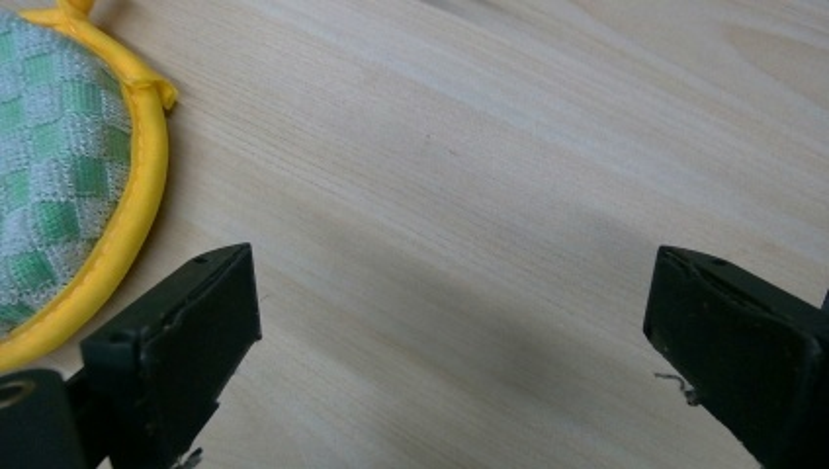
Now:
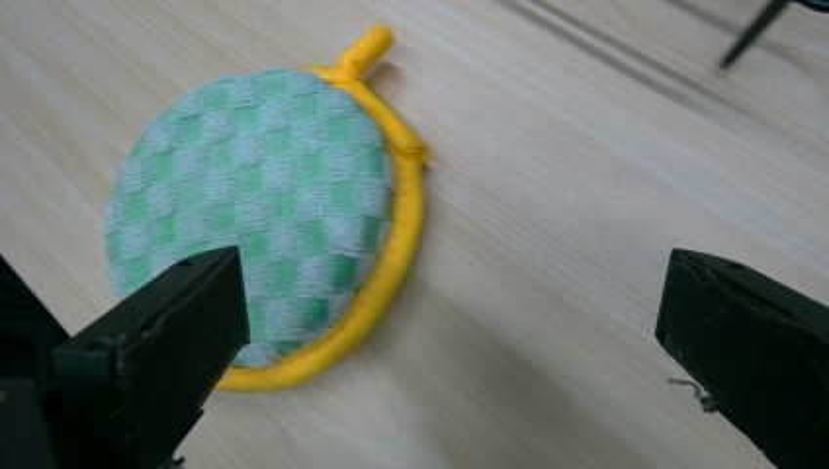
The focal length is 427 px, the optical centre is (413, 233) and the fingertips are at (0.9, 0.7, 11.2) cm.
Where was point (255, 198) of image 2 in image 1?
out of view
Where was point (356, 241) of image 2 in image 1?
[64, 184]
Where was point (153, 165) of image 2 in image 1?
out of view
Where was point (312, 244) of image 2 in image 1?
[15, 196]
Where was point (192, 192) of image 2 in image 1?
out of view
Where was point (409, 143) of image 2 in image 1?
[140, 78]
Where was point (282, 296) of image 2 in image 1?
out of view
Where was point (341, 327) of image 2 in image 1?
[78, 282]
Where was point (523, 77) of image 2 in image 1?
out of view
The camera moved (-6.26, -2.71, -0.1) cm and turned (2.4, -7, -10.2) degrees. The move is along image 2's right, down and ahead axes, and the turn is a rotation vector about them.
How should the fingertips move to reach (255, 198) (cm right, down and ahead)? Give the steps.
Match in image 1: out of view, so can't triangulate
Depth by eye ≈ 14.3 cm
Right of the camera = (x - centre x) * depth / focal length = (255 - 413) * 14.3 / 427 = -5.3 cm
Down from the camera = (y - centre y) * depth / focal length = (198 - 233) * 14.3 / 427 = -1.2 cm
Offset = (right, down, depth) - fingertips = (-5.3, -1.2, 14.3) - (0.9, 0.7, 11.2) = (-6.2, -1.9, 3.1) cm
Between the fingers? no
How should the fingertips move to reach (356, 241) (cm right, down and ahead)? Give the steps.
Match in image 1: (64, 184)
Lens distortion: small
With the camera's turn undone = (64, 184) rotated by (-2.4, 7, 10.2) degrees = (156, 154)
Shift in x = 156 - 356 = -200 px
Pixels from centre = 156 - 413 = -257 px
Depth = (focal length * move right - pixels from centre * move ahead) / shift = (427 * (-6.26) - (-257) * (-0.1)) / (-200) = (-2673.02 - 25.7) / (-200) = -2698.72 / (-200) = 13.5 cm
Right of the camera = (x - centre x) * depth / focal length = (356 - 413) * 13.5 / 427 = -1.8 cm
Down from the camera = (y - centre y) * depth / focal length = (241 - 233) * 13.5 / 427 = 0.3 cm
Offset = (right, down, depth) - fingertips = (-1.8, 0.3, 13.5) - (0.9, 0.7, 11.2) = (-2.7, -0.4, 2.3) cm
Between the fingers? no
